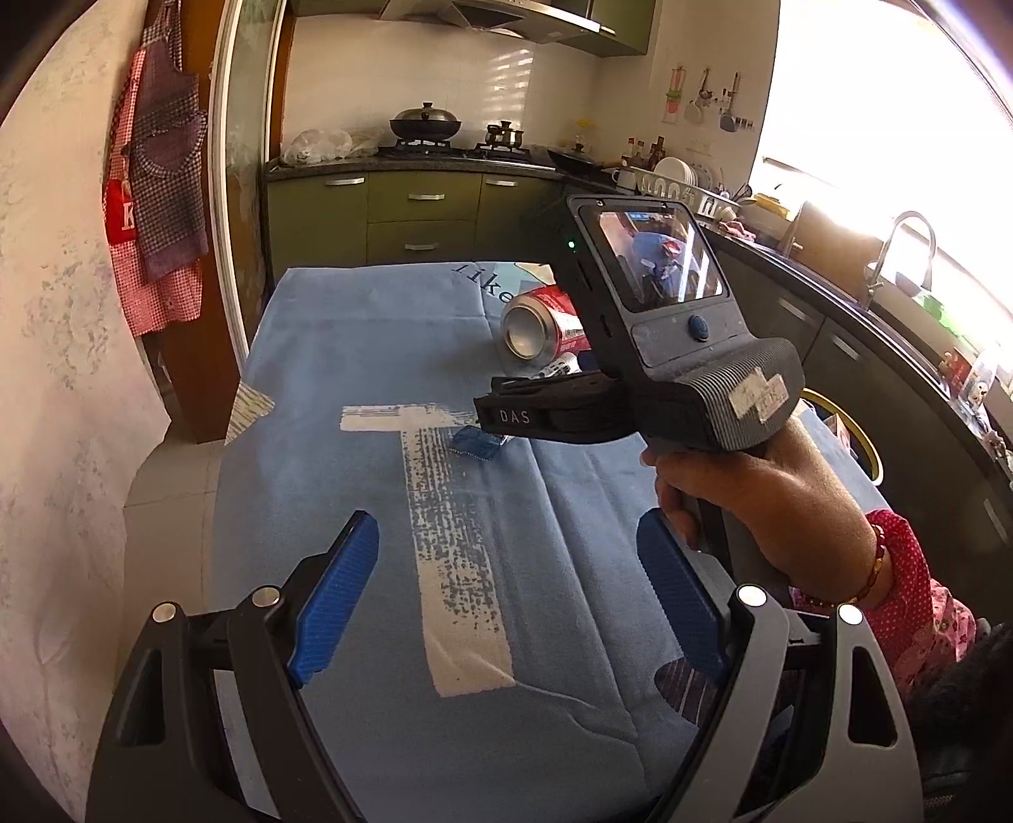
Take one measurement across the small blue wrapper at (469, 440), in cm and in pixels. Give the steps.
Physical span ≈ 3.3 cm
Opposite edges: (454, 434), (498, 452)
Span in the image = sqrt((498 - 454)^2 + (452 - 434)^2) = 48 px
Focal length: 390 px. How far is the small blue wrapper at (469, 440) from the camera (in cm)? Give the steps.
Distance from the camera = focal length * physical span / span in the image = 390 * 3.3 / 48 = 26.8 cm
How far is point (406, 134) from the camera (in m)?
1.339
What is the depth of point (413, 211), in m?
1.400
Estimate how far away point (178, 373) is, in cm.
87.1
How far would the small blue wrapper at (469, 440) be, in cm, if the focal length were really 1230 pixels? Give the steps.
Distance from the camera = focal length * physical span / span in the image = 1230 * 3.3 / 48 = 84.6 cm
